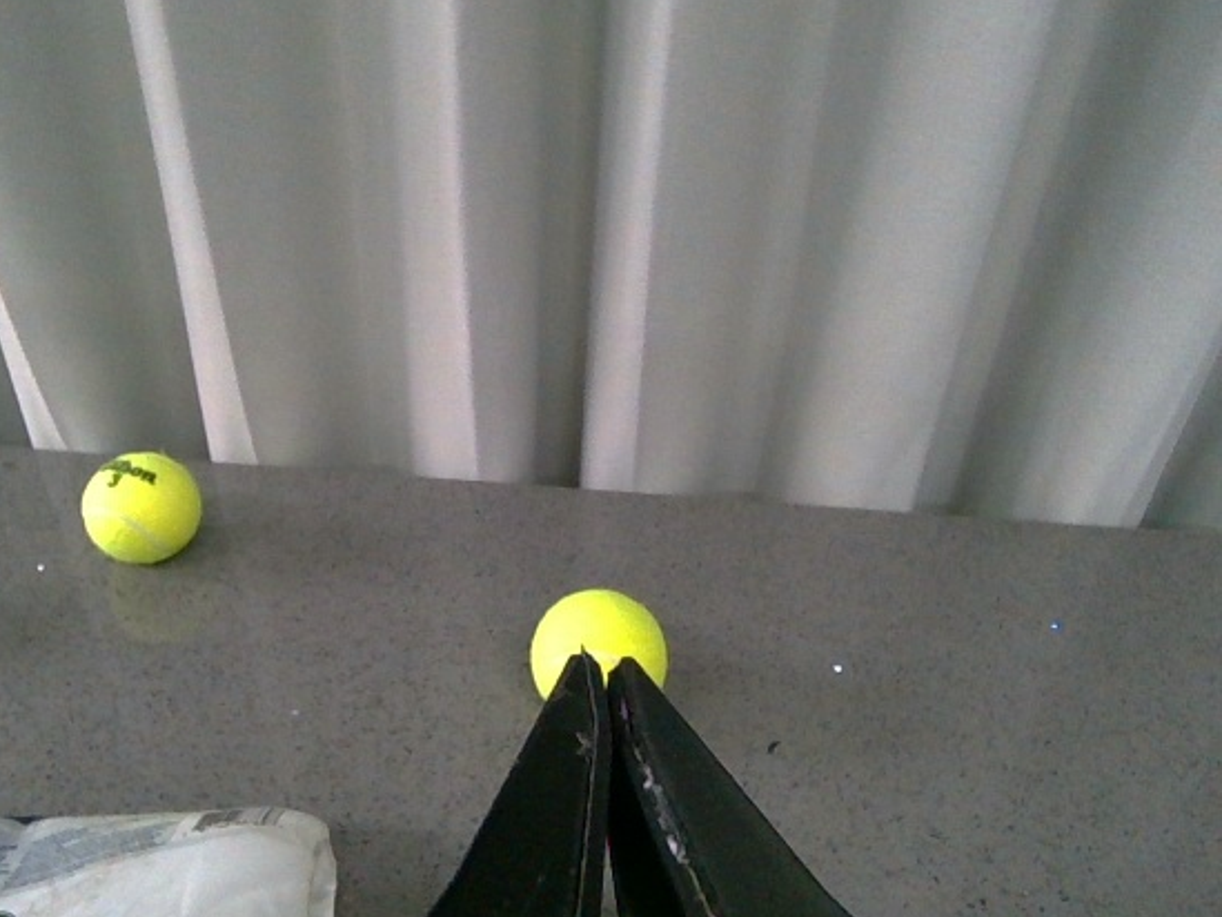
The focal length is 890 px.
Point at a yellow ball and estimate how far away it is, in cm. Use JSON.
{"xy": [599, 628], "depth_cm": 41.8}
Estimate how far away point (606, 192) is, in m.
0.536
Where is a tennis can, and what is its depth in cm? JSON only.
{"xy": [112, 895], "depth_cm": 29.8}
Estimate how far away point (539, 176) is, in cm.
54.4
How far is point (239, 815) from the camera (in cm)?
35.6
